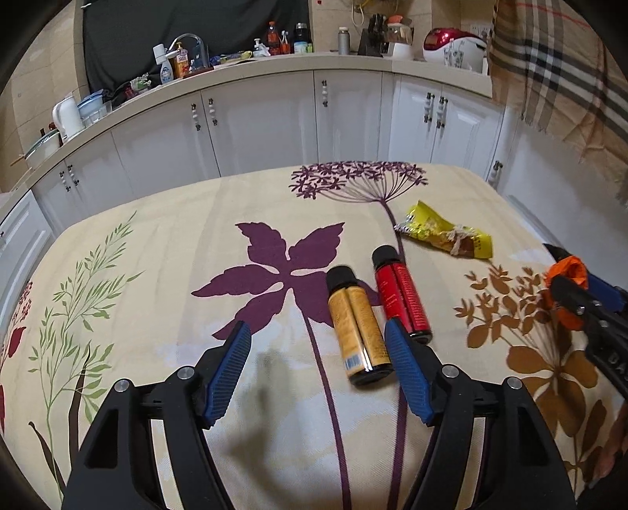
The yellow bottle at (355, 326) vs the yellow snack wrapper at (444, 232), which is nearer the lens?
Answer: yellow bottle
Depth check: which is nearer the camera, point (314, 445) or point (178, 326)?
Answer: point (314, 445)
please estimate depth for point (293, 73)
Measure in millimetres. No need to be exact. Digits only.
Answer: 691
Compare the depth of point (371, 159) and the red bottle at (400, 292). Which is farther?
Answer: point (371, 159)
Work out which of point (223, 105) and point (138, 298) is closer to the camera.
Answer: point (138, 298)
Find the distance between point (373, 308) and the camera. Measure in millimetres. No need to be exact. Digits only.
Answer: 148
